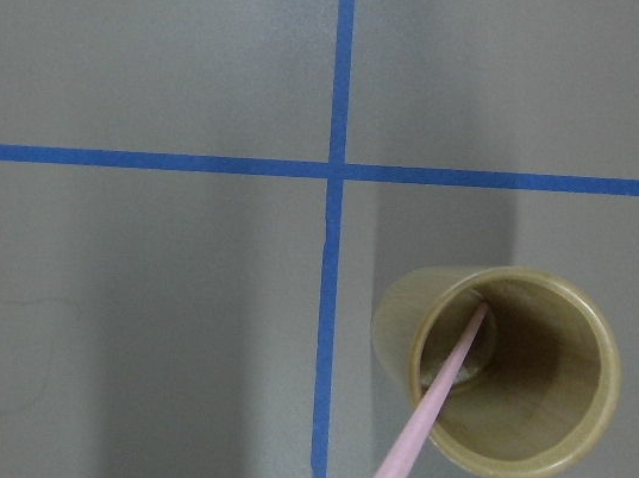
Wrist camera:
[request] Judge whether pixel (213, 61) lies more than 10 centimeters away from the camera. Answer yes or no.
[reply] Yes.
[request] Find a tan cup. Give the pixel, then the depth in cm.
[reply] (499, 373), 31 centimeters
[request] So how far away from us is pixel (306, 345) in this picture, in cm? Roughly is fine.
[reply] 34 centimeters.
